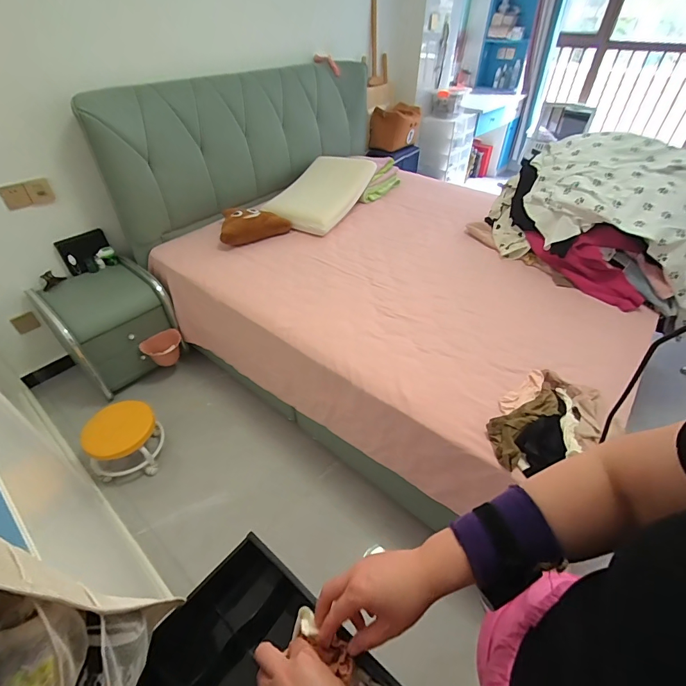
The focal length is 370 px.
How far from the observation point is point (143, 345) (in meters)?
1.771

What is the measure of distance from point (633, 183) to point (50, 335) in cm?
261.7

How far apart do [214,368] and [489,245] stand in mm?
1512

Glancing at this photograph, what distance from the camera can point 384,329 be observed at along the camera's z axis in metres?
1.344

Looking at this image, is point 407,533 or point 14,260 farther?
point 14,260

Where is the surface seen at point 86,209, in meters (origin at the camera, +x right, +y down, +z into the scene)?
(-1.162, -0.603, 1.668)

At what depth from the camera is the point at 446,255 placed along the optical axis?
1.772 metres

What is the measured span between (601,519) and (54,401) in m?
2.257

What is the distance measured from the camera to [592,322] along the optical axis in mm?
1383

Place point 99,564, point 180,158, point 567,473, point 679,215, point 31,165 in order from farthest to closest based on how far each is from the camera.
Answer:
point 180,158 > point 31,165 > point 679,215 > point 99,564 > point 567,473

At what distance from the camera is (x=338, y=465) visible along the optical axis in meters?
1.531

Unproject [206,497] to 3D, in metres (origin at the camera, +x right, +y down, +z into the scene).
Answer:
(-0.537, 0.605, 1.443)

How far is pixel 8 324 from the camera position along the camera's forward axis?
170.0cm

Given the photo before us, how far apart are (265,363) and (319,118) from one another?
71.67 inches

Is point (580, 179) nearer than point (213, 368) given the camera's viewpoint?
Yes

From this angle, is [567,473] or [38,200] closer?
[567,473]

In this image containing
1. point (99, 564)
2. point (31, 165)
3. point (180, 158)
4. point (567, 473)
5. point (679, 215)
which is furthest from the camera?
point (180, 158)

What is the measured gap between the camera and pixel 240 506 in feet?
4.627

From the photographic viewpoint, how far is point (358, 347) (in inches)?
49.62

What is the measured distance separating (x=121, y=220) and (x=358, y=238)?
3.750 ft

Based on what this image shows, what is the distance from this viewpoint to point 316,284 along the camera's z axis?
1559 mm

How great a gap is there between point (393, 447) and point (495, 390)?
1.197 ft

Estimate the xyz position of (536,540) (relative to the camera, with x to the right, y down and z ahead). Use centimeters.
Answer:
(19.4, 19.8, 36.9)
